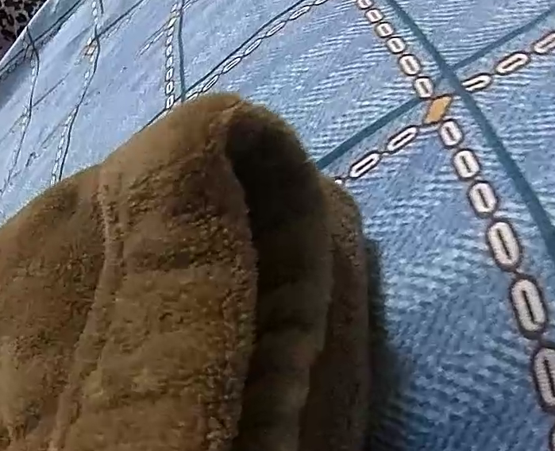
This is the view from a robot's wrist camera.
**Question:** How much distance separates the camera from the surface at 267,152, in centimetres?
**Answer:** about 10.4 cm

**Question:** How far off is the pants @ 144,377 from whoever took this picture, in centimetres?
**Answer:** about 8.0 cm

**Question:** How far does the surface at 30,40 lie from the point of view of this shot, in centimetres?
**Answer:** about 58.7 cm

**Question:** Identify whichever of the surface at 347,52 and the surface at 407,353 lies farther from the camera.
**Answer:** the surface at 347,52

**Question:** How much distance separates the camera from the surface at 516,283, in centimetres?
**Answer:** about 10.7 cm

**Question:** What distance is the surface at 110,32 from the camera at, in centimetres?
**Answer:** about 47.0 cm

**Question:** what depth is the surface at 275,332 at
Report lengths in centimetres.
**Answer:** about 9.5 cm

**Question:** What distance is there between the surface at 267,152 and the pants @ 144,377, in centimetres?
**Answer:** about 5.3 cm

